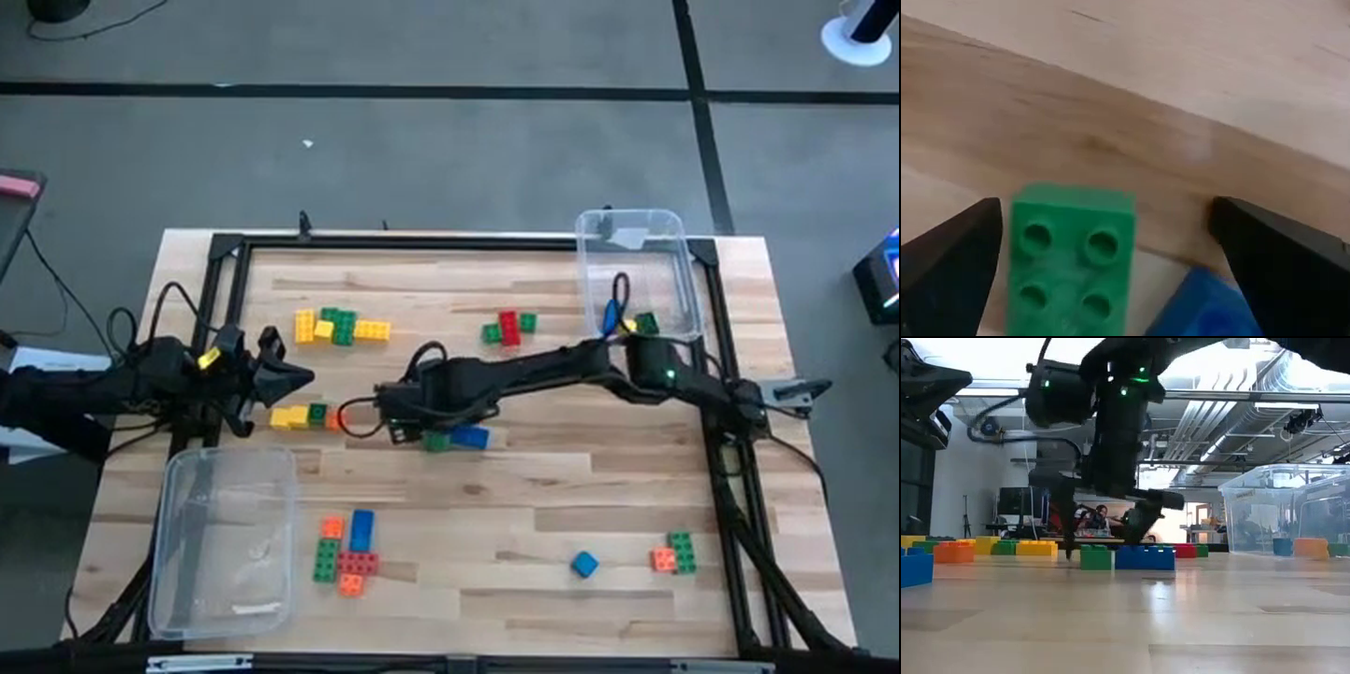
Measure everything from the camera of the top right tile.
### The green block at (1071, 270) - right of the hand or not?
No.

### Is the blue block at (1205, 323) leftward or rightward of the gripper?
The side of the gripper that the blue block at (1205, 323) is on is the right.

